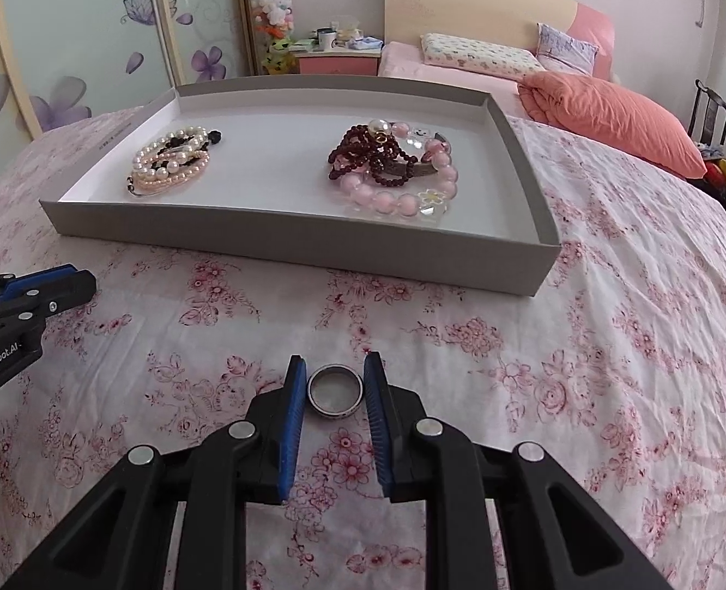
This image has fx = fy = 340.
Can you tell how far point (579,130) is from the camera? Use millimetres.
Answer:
It's roughly 782 mm from the lens.
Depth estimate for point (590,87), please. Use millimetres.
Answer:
768 mm, roughly.
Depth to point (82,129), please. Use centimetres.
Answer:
About 32.0 cm.
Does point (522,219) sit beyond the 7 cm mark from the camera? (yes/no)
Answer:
yes
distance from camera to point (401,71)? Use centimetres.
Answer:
Roughly 124.4 cm from the viewpoint.
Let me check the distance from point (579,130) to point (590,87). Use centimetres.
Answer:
21.3 cm
